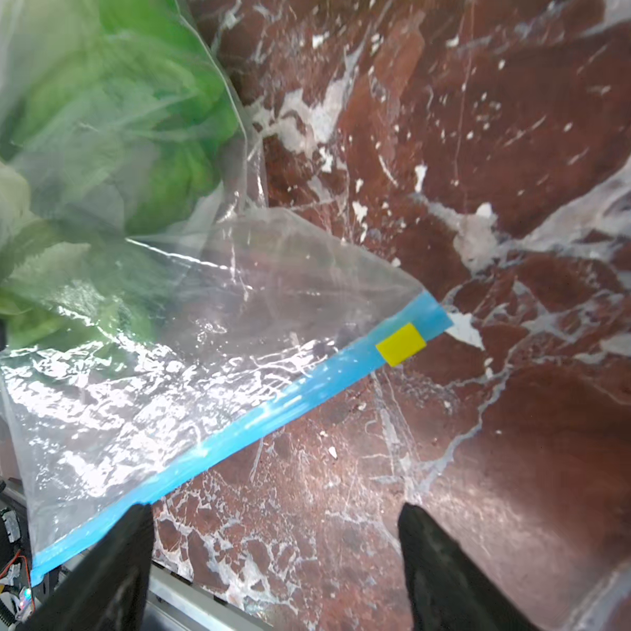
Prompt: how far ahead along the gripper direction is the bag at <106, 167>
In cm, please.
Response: 11.7 cm

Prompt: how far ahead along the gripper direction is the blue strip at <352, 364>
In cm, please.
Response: 4.6 cm

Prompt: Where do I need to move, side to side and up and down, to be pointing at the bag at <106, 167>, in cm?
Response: Left: 8.0 cm, up: 7.3 cm

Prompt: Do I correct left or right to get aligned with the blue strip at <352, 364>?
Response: Right

